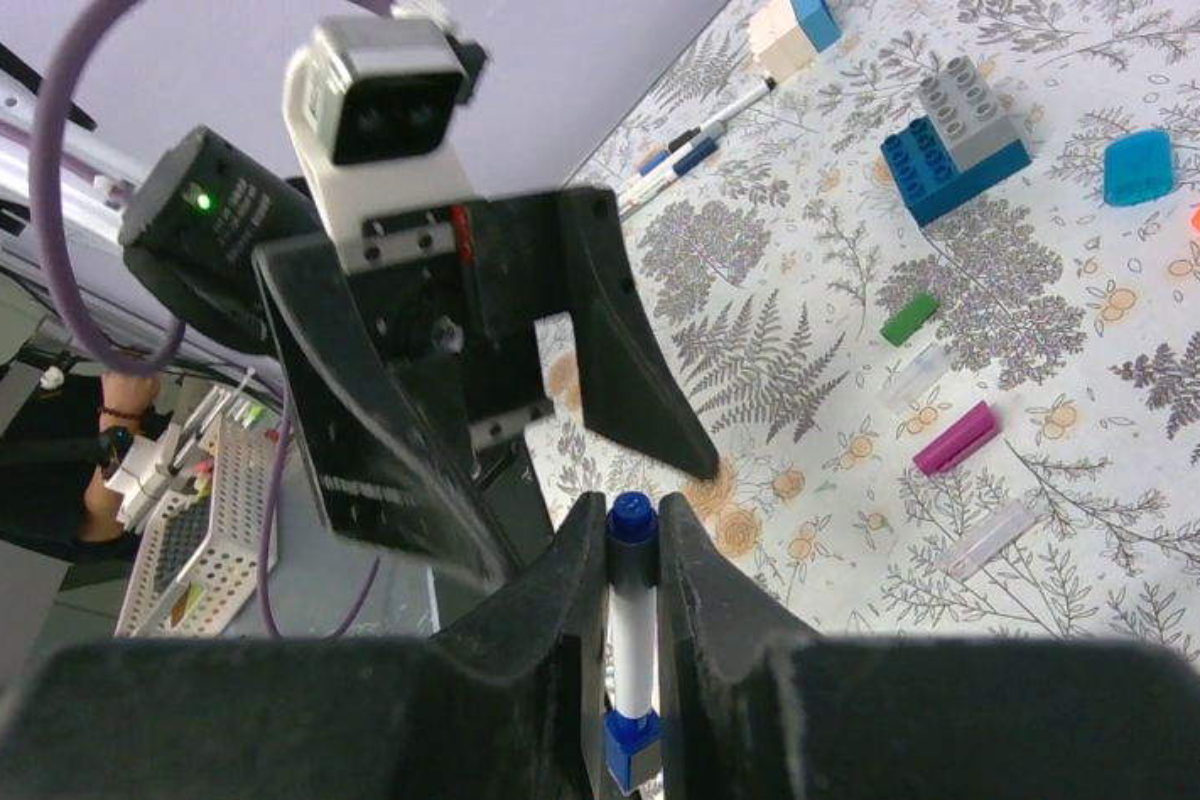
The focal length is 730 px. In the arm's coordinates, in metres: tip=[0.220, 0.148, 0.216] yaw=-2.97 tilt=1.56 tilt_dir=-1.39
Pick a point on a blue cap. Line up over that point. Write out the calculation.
Blue cap: pixel (633, 513)
Spot straight below the gripper: (1004, 725)
Offset right in the picture: about 0.013 m (measured parallel to the ground, though from here the point appears left of the landing spot)
Offset up in the picture: about -0.014 m (measured parallel to the ground, though from here the point appears above the landing spot)
Picture right, in the arm's axes = (cos(yaw), sin(yaw)) = (cos(-2.97), sin(-2.97)) = (-0.985, -0.171)
Picture up, in the arm's axes = (-sin(yaw), cos(yaw)) = (0.171, -0.985)
Move = offset right * picture right + offset up * picture up = 0.013 * (-0.985, -0.171) + (-0.014) * (0.171, -0.985) = (-0.015, 0.012) m
New position = tip + move = (0.220, 0.148) + (-0.015, 0.012) = (0.205, 0.160) m
Length of the move = sqrt((-0.015)^2 + 0.012^2) = 0.019 m
Lined up already (within 0.02 m)? 0.019 < 0.02, so yes
